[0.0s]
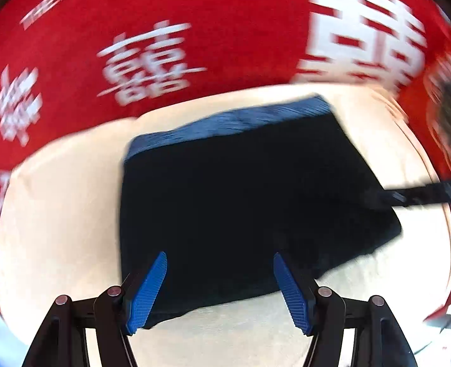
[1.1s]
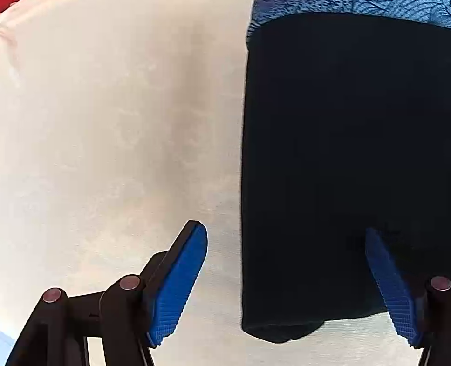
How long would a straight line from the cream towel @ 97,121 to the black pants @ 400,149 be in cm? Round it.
Around 25 cm
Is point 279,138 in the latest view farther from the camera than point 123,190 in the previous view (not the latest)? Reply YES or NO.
NO
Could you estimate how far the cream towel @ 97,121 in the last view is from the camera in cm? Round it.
Around 25 cm
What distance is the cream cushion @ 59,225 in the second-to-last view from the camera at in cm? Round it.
Around 25 cm
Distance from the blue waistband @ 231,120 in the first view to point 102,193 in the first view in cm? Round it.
Around 24 cm
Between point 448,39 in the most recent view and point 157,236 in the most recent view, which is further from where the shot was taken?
Point 157,236 in the most recent view
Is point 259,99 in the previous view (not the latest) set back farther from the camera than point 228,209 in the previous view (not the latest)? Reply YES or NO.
YES
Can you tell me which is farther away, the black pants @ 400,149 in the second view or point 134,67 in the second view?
Point 134,67 in the second view
